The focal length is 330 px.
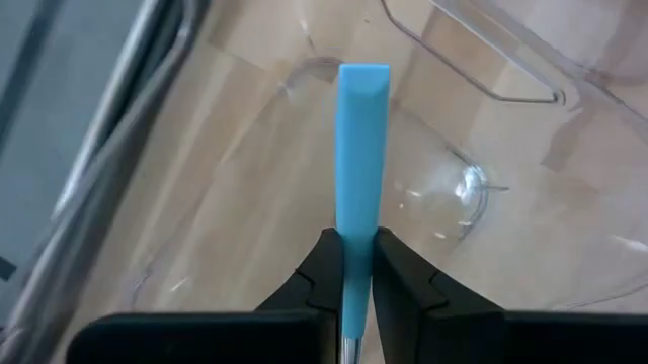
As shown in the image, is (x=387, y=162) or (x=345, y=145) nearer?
(x=345, y=145)

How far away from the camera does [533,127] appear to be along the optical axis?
190 millimetres

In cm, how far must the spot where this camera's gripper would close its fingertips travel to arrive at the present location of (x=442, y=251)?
10.9

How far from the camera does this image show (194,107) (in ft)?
0.70

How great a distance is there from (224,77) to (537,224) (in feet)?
0.70

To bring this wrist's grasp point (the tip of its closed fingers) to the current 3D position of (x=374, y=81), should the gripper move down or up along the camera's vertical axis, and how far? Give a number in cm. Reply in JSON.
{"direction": "up", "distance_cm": 4.8}

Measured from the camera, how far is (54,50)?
0.22 m

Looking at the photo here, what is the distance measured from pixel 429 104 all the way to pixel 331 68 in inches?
2.52

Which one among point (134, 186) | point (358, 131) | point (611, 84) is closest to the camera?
point (358, 131)

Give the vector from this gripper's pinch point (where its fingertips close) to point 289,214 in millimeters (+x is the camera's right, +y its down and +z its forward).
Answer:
(-34, 0, 99)

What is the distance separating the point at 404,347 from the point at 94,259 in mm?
237

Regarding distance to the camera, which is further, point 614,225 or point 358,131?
point 614,225

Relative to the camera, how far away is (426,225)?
0.20 m

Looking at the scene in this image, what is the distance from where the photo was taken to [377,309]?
0.09m

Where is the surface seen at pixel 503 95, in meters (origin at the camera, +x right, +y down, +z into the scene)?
(0.104, -0.053, 0.191)

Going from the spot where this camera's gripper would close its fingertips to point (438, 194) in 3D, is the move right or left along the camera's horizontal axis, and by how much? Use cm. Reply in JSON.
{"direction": "right", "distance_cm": 5.7}

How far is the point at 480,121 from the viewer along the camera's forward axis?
193 millimetres

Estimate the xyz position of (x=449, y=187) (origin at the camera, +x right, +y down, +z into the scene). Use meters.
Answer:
(0.073, 0.002, 0.197)

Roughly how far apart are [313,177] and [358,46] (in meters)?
0.09

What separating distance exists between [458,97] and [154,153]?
19.8cm

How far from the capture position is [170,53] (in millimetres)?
210

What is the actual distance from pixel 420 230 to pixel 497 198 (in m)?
0.05

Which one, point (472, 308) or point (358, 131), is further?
point (358, 131)

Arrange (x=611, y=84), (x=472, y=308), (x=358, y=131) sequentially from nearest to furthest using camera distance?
(x=472, y=308)
(x=358, y=131)
(x=611, y=84)

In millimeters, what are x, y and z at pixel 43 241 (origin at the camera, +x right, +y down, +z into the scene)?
(-191, 38, 218)

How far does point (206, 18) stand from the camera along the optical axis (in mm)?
211

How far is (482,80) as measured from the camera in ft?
0.63
